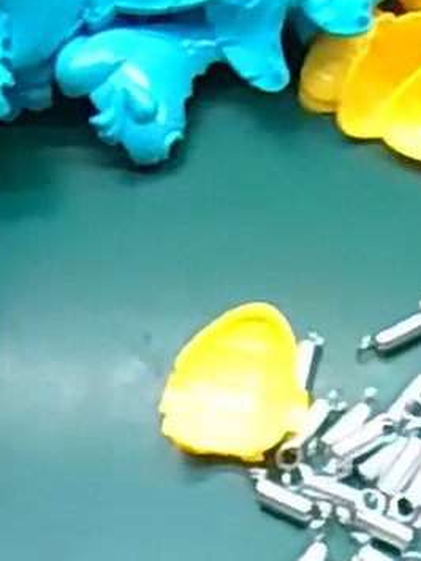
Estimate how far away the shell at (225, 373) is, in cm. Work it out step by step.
Endpoints: (248, 303), (249, 463)
Real size ~ 4.6 cm
Size in the image = sqrt((249 - 248)**2 + (463 - 303)**2) = 160 px
Focal length ~ 1060 px
Depth = focal length * real size / size in the image = 1060 * 4.6 / 160 = 30.5 cm
